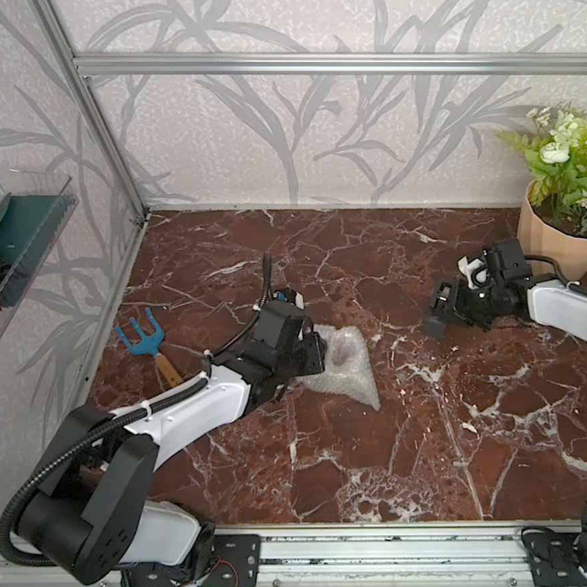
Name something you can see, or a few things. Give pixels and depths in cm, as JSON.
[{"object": "green trowel", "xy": [15, 247], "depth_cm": 72.7}]
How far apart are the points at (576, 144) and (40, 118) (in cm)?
96.7
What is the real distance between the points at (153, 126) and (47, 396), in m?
0.58
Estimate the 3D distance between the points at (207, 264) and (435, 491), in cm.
66.6
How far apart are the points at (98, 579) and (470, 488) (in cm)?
57.7
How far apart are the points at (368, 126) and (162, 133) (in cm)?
45.7
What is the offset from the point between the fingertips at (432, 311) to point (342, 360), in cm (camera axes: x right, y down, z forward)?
-17.5, 7.9, -8.4
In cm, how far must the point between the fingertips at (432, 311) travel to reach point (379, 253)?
21.9
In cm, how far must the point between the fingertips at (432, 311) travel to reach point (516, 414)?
24.0
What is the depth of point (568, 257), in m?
0.98
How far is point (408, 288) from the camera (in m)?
1.08
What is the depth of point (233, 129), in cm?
109.9
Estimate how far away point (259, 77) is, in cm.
100.6
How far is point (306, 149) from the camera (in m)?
1.14
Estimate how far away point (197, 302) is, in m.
1.06
